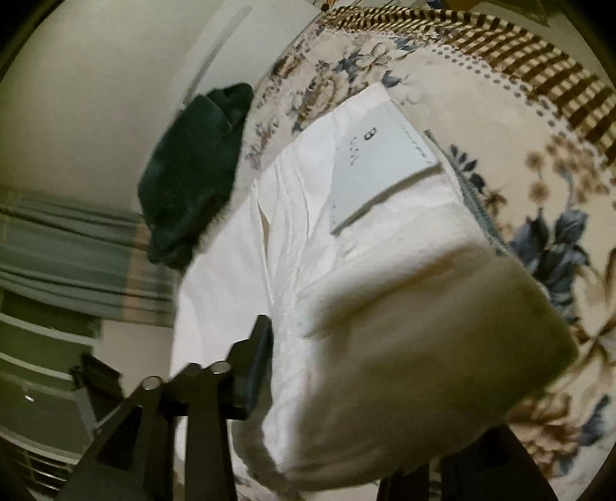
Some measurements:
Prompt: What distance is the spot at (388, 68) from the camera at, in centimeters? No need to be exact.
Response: 21 cm

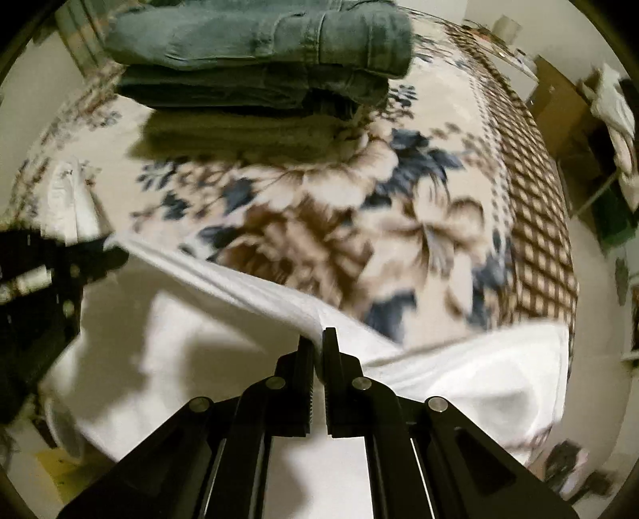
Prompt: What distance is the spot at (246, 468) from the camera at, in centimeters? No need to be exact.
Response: 4 cm

